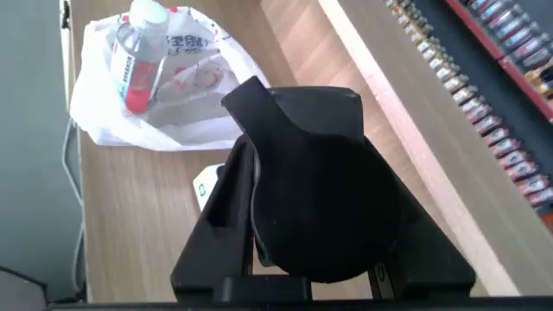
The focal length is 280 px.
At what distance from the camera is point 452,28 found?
1378 mm

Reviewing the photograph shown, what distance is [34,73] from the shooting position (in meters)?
1.123

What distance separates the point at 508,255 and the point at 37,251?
1.158 meters

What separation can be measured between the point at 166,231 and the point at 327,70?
0.483m

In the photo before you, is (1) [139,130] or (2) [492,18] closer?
(1) [139,130]

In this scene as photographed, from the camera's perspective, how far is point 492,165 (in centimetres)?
41.6

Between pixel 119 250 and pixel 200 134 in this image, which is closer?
pixel 119 250

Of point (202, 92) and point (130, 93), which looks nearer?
point (130, 93)

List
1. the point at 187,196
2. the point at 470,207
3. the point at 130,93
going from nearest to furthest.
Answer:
the point at 470,207 → the point at 130,93 → the point at 187,196

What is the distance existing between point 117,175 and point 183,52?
0.279 meters

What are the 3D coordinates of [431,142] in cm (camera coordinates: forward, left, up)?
(33.8, -18.4, 1.4)

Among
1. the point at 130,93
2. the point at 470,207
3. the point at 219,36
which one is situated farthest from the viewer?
the point at 219,36

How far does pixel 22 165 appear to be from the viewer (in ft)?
3.111

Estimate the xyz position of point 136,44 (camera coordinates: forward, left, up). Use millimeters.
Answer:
(310, 155, 121)

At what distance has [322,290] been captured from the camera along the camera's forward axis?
18.69 inches

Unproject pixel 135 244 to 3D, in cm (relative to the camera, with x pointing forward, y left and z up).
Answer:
(36.4, 18.3, -11.7)

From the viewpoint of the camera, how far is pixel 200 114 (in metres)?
0.523

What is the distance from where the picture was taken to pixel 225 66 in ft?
1.782

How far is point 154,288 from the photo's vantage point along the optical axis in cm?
35.0

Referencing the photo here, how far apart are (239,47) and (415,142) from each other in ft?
1.165

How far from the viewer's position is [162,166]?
0.438m

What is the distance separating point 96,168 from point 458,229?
1.489 ft

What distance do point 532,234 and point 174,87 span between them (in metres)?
0.578
